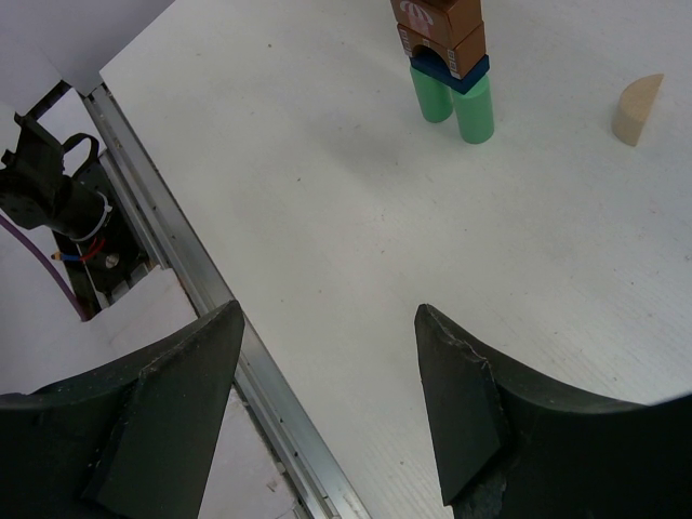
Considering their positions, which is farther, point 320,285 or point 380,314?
point 320,285

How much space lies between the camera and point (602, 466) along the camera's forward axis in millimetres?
48

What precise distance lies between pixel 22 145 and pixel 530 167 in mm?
467

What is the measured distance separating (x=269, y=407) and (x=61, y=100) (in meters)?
0.632

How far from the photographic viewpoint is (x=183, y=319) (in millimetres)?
423

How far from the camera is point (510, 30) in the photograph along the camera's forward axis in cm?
40.7

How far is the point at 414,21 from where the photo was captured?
29.6 centimetres

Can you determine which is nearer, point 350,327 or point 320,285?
point 350,327

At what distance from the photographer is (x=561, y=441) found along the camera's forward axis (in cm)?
5.1

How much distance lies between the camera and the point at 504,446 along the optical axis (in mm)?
68

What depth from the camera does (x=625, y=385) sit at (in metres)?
0.273

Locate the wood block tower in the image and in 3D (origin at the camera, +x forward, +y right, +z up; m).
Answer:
[444, 54], at (0.301, 0.071, 0.151)

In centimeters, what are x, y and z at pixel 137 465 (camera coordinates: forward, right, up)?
(7.7, -3.8, -3.7)

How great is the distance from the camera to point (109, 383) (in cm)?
7.8

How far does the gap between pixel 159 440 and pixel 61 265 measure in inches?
21.61

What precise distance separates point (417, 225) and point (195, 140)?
1.031 ft

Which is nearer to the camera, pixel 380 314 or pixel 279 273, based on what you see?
pixel 380 314

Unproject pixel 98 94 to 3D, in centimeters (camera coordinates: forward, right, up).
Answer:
(66.2, -39.1, 27.1)
